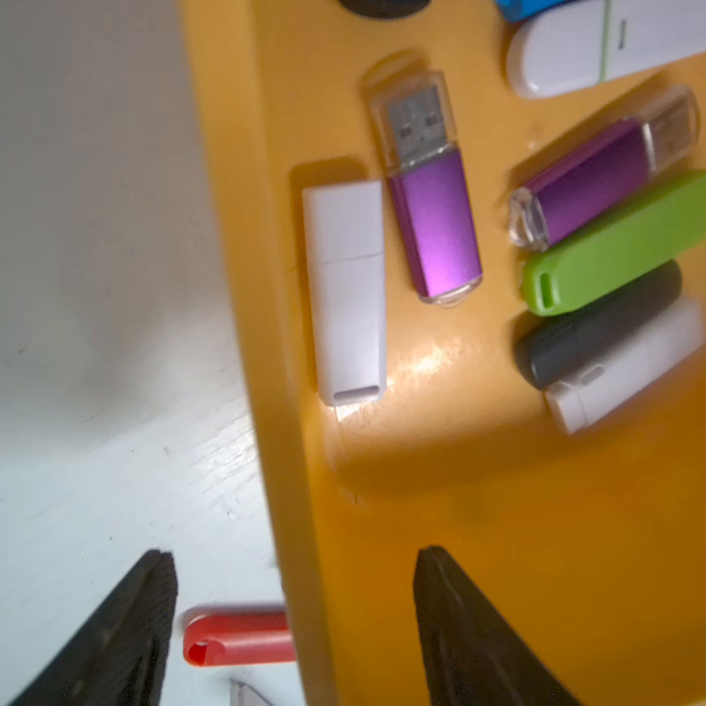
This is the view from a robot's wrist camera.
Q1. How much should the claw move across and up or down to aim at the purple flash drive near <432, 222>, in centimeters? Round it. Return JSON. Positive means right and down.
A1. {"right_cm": 3, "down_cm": -7}

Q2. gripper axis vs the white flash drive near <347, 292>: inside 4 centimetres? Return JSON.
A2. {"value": false}

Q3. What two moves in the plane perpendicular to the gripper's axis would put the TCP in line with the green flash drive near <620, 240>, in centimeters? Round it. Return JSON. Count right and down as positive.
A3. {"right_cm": 9, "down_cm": -6}

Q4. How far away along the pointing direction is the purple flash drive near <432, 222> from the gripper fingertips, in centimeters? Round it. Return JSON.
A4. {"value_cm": 4}

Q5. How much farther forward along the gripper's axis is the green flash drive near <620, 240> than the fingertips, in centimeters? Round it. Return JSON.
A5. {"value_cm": 5}

